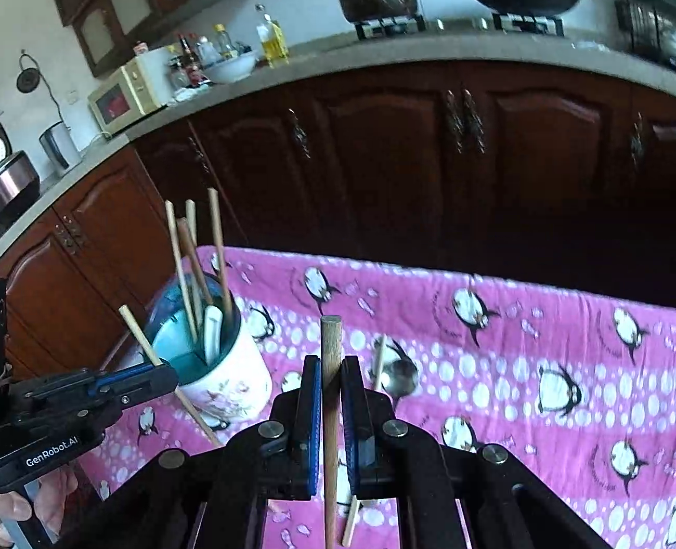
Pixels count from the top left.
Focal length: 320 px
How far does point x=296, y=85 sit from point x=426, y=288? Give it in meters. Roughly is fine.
approx. 0.62 m

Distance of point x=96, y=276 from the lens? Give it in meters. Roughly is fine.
approx. 0.97 m

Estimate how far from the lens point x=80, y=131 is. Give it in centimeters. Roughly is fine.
approx. 115 cm

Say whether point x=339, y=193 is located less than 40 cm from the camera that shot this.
no

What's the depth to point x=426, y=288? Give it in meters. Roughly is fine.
approx. 0.35 m

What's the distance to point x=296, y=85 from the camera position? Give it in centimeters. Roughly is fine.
approx. 69 cm

